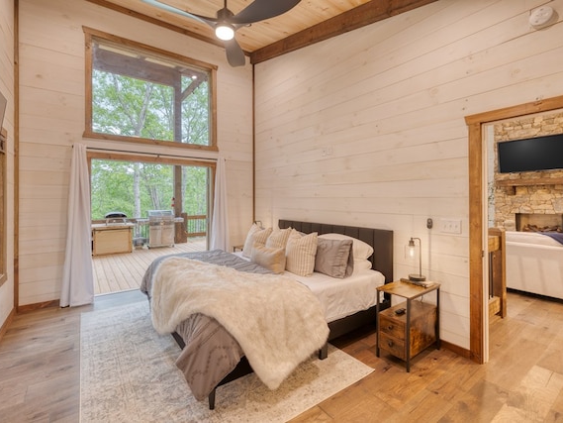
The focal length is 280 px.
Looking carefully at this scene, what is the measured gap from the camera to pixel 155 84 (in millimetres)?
4466

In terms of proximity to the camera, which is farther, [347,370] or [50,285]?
[50,285]

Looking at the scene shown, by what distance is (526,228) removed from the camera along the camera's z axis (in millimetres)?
6186

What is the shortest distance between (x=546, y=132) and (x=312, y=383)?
6.66 metres

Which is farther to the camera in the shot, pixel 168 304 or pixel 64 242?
pixel 64 242

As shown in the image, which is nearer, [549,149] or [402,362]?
[402,362]

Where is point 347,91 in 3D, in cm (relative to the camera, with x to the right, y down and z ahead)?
(83, -151, 358)

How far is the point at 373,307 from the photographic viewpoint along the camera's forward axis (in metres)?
3.01

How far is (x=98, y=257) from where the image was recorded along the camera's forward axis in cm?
652

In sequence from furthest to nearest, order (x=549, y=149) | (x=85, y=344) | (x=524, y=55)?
(x=549, y=149) > (x=85, y=344) > (x=524, y=55)

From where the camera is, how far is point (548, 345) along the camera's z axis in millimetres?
2760

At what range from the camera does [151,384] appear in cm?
214

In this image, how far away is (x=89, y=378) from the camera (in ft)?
7.19

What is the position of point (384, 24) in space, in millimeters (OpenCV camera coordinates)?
(1142, -2089, 3183)

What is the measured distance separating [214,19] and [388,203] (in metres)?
2.51

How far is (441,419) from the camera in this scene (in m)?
1.85

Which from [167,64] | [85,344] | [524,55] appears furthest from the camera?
[167,64]

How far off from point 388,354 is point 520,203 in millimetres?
5611

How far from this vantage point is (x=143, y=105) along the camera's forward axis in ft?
14.2

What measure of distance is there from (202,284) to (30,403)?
1.39 meters

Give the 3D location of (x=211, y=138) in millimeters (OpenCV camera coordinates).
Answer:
(-1245, -1286, 4900)

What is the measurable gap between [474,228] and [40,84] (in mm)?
5164

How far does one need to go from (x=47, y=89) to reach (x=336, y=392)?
186 inches
